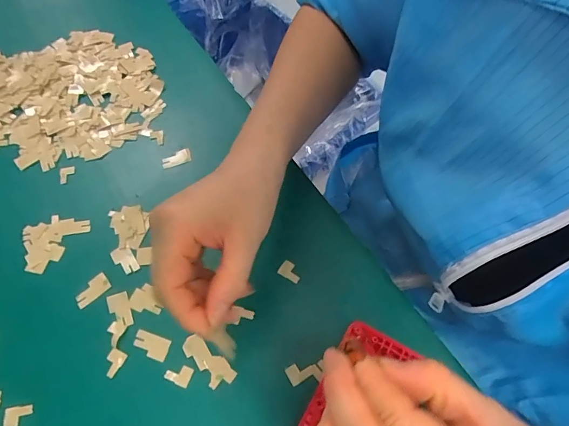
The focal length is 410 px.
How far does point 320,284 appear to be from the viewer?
0.332 metres

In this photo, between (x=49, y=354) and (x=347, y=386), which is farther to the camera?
(x=49, y=354)

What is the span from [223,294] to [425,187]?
14.6 cm

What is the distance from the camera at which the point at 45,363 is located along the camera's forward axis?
299 mm

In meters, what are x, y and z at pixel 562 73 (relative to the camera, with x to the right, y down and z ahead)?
(0.136, -0.069, 0.200)

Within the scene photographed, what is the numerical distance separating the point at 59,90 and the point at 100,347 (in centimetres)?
27.7

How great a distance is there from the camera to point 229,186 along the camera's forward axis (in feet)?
0.791

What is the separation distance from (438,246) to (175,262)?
15.2 cm

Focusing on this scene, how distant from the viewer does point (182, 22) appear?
0.738 m

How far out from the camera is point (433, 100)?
261 mm

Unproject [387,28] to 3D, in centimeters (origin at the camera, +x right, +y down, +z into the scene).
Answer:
(7.8, -14.0, 30.9)

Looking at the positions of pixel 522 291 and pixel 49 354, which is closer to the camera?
pixel 522 291

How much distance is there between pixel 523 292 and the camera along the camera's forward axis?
0.204 m

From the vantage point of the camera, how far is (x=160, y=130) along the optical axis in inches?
15.78

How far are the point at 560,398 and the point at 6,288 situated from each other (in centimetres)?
40.9

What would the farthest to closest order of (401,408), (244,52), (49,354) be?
(244,52) > (49,354) > (401,408)

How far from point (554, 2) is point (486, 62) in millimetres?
47

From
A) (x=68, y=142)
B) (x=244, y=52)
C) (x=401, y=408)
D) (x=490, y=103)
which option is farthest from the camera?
(x=244, y=52)

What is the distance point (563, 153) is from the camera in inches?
8.04

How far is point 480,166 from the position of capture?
0.238m

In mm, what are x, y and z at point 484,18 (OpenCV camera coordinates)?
(110, -108, 225)

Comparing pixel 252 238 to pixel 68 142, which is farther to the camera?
pixel 68 142

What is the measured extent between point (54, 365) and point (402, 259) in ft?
0.950
